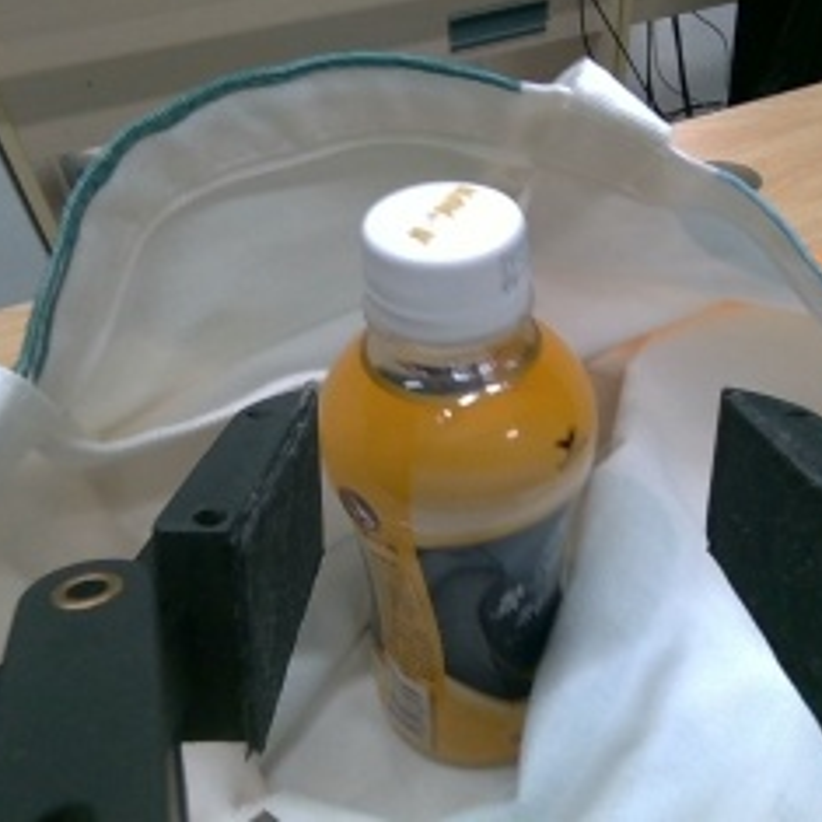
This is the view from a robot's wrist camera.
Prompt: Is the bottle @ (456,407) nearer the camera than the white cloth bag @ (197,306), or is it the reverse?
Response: The bottle is nearer.

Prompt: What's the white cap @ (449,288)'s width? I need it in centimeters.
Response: 2.8 cm wide.

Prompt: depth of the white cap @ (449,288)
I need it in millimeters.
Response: About 130 mm from the camera.

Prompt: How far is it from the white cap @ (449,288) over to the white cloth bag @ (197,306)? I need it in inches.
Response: It's about 4.1 in.

